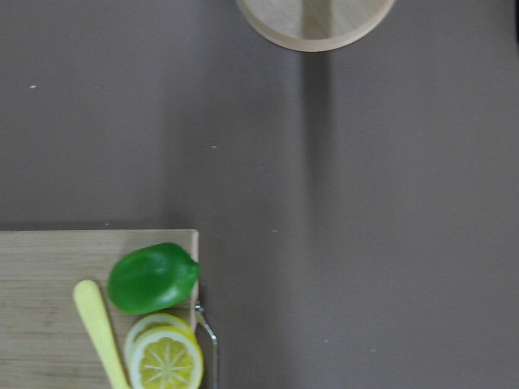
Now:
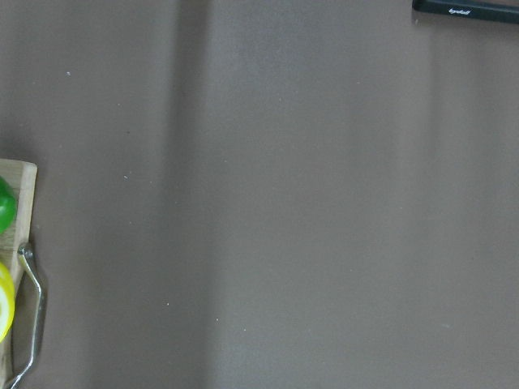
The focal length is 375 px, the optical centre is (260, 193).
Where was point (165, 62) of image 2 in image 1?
[295, 129]
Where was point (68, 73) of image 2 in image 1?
[213, 148]
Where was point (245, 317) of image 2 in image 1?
[396, 348]
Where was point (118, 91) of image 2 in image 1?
[258, 158]
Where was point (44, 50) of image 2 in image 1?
[191, 132]
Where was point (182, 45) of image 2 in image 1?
[308, 112]
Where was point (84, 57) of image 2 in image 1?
[225, 133]
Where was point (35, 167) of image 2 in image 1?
[197, 232]
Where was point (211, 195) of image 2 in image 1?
[351, 241]
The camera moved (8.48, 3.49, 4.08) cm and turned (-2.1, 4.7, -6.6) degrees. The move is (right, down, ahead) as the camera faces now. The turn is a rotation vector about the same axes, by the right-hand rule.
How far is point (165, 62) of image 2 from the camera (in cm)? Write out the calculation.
Match in image 1: (295, 129)
Lens distortion: small
With the camera's turn undone = (295, 129) rotated by (2.1, -4.7, 6.6) degrees = (272, 118)
Parallax in x = 272 - 165 = 107 px
Pixels from centre = 272 - 260 = 12 px
Depth = (focal length × move right - pixels from centre × move ahead) / parallax = (375 × 8.48 - 12 × 4.08) / 107 = (3180 - 48.96) / 107 = 3131.04 / 107 = 29.3 cm
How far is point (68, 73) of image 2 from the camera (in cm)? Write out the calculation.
Match in image 1: (213, 148)
Lens distortion: small
With the camera's turn undone = (213, 148) rotated by (2.1, -4.7, 6.6) degrees = (188, 126)
Parallax in x = 188 - 68 = 120 px
Pixels from centre = 188 - 260 = -72 px
Depth = (focal length × move right - pixels from centre × move ahead) / parallax = (375 × 8.48 - (-72) × 4.08) / 120 = (3180 - (-293.76)) / 120 = 3473.76 / 120 = 28.9 cm
